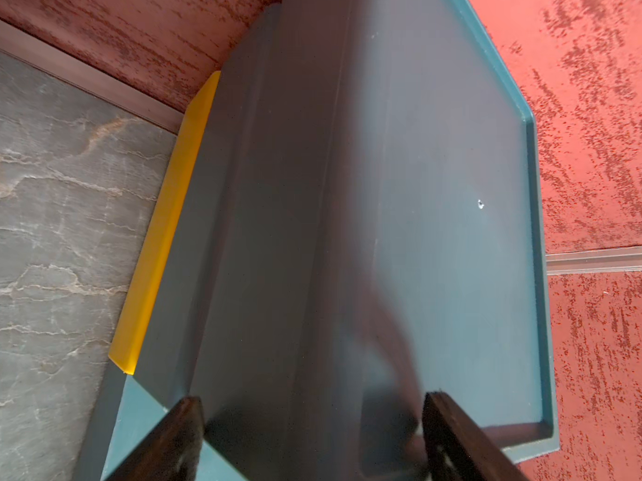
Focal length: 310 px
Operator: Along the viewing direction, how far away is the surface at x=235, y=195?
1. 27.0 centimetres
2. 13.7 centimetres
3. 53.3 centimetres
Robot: 2
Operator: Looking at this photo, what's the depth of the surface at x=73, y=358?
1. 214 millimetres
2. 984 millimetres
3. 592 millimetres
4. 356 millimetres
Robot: 1
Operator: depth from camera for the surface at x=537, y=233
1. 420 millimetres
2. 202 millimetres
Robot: 2
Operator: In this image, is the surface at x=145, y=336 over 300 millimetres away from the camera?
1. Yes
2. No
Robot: 2
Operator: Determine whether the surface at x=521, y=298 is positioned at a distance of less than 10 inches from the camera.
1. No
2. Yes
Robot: 2
